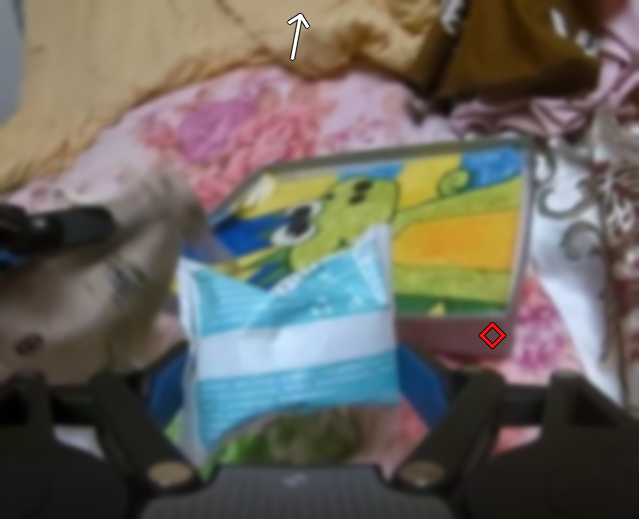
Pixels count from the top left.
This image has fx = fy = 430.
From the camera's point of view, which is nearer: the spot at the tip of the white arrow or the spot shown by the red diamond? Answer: the spot shown by the red diamond
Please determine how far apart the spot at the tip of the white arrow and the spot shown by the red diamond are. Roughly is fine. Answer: 64cm
